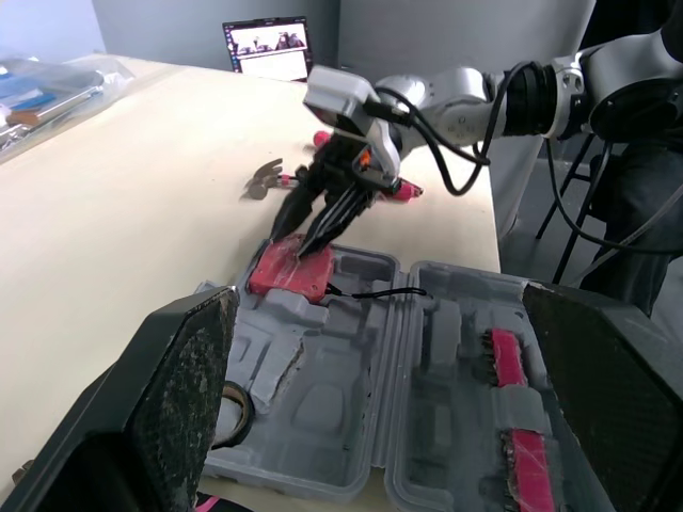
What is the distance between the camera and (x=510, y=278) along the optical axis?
0.339 meters

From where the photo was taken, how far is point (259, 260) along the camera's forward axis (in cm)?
33.4

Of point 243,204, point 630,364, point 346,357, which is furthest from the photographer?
point 243,204

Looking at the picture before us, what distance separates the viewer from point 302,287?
312mm

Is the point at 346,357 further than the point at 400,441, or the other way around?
the point at 346,357

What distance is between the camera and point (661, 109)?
298 mm

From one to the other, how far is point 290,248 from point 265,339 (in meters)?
0.091

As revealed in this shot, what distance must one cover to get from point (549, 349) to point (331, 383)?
0.600 ft

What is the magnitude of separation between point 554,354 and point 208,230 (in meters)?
0.351

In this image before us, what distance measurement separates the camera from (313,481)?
21.1 cm

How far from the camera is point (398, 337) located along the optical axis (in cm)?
28.0

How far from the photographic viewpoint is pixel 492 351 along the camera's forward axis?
27.4cm

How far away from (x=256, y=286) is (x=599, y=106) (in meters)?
0.289

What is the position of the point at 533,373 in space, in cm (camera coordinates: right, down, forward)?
(12.1, 7.6, 26.9)

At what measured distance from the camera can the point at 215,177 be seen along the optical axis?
1.560 feet

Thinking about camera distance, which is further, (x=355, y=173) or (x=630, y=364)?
(x=355, y=173)

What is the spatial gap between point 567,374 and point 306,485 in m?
0.169

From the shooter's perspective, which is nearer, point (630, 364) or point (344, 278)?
point (630, 364)

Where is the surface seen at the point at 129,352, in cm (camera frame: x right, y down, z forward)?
(-3.4, 1.5, 6.6)

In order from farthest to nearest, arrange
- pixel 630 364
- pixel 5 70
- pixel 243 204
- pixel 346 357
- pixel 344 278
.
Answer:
pixel 5 70
pixel 243 204
pixel 344 278
pixel 346 357
pixel 630 364

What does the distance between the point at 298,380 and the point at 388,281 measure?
11.5 cm

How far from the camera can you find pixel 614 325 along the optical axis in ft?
0.231

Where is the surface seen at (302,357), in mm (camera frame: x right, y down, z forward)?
(-27, 66, 272)
